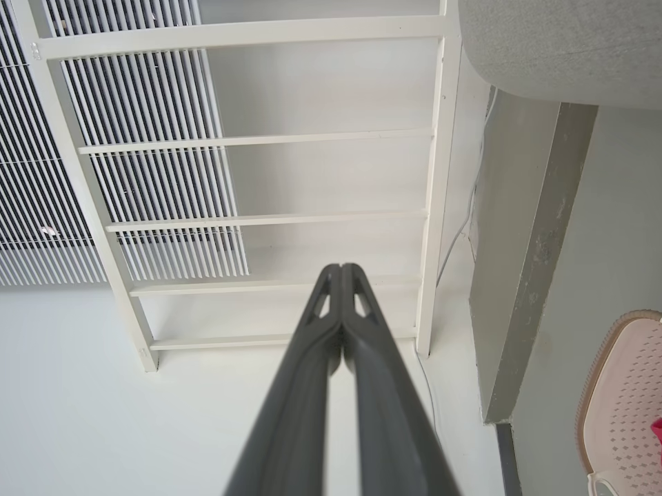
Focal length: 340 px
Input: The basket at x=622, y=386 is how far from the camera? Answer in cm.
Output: About 44.7 cm
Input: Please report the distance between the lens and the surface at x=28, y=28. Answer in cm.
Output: About 61.3 cm
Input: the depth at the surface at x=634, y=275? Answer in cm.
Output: About 48.9 cm
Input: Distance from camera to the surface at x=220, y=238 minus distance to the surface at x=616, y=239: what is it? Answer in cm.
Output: About 34.4 cm
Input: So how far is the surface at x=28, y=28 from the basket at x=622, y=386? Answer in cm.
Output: About 115.6 cm
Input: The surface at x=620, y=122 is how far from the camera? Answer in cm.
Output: About 49.1 cm
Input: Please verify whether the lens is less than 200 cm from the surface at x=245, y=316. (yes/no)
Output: Yes
